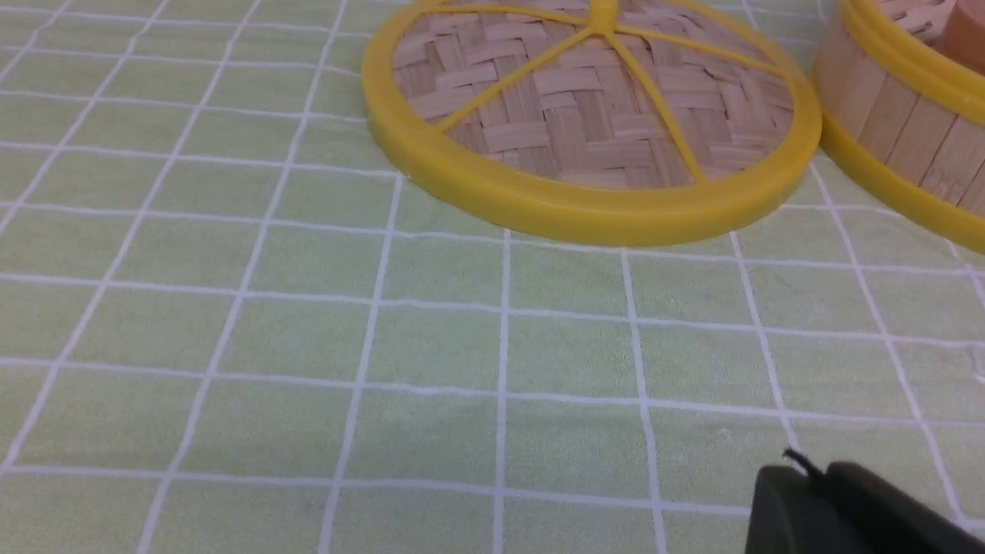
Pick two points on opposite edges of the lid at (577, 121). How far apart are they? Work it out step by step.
Real span ~ 20.7 cm
Opposite edges: (372, 121), (818, 121)
Apparent span = 818 - 372 = 446 px
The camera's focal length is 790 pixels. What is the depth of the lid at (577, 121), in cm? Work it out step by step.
Distance from the camera = focal length * real span / apparent span = 790 * 20.7 / 446 = 36.7 cm
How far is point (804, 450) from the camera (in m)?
0.26
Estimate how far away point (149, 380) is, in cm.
25.2
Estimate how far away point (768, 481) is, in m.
0.11
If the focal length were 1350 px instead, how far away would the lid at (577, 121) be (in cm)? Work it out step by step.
Distance from the camera = focal length * real span / apparent span = 1350 * 20.7 / 446 = 62.7 cm
